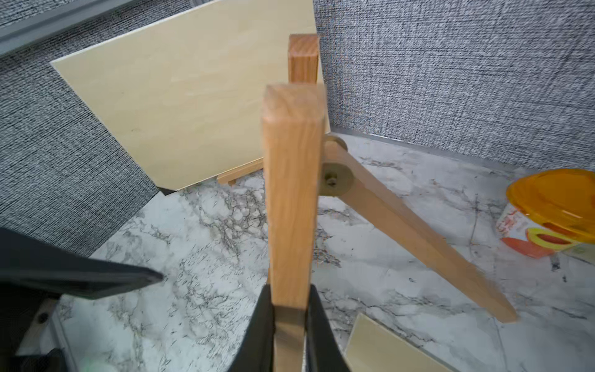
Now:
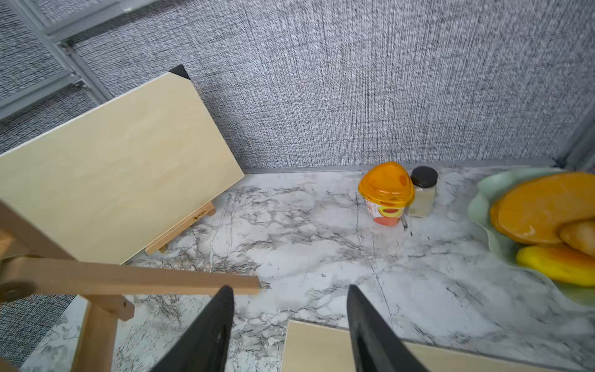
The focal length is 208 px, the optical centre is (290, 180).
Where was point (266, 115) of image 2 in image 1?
[380, 63]
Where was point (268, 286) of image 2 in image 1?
[337, 264]
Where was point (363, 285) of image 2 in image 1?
[469, 315]
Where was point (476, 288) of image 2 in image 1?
out of view
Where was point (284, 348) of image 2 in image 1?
[348, 340]
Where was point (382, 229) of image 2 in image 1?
[513, 255]
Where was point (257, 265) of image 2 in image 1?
[328, 235]
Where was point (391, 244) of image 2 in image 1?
[525, 280]
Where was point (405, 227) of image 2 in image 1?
[555, 266]
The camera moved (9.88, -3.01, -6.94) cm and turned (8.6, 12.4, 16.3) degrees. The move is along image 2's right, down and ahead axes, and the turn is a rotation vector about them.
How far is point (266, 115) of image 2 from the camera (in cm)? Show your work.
Match in image 1: (380, 63)
Lens distortion: small, but non-square pixels can throw off triangulation
Depth ≈ 57.4 cm
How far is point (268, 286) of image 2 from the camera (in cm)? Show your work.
Match in image 1: (337, 264)
Lens distortion: small, but non-square pixels can throw off triangulation
Depth ≈ 44.8 cm
